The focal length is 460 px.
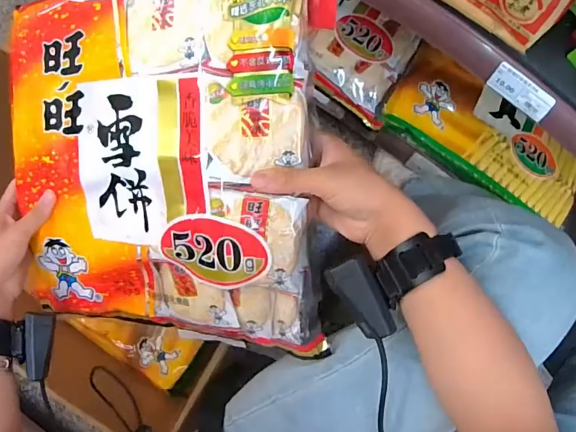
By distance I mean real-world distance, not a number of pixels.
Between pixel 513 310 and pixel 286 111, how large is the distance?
0.825 feet

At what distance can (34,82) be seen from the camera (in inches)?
15.04

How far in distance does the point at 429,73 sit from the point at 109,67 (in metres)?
0.53

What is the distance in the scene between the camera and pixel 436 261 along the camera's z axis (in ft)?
1.10

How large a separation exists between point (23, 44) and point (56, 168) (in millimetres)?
132

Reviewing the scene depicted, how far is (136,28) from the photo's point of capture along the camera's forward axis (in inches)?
13.76

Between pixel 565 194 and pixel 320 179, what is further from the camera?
pixel 565 194

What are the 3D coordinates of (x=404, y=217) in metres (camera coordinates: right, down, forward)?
(0.092, 0.001, 0.353)

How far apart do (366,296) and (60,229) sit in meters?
0.30

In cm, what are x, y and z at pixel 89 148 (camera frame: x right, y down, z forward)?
(-17.8, -6.1, 38.3)

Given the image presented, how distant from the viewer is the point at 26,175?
41.1 centimetres

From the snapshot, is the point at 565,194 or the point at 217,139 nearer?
the point at 217,139

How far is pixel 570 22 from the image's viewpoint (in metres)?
0.44

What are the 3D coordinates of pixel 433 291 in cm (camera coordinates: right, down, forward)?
(11.1, 5.8, 33.4)

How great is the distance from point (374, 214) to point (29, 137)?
33.4 centimetres

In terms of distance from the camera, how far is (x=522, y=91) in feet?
1.49

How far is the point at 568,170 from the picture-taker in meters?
0.71

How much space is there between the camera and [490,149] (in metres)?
0.70

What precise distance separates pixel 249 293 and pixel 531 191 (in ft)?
1.78

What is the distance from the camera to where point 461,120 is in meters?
0.71
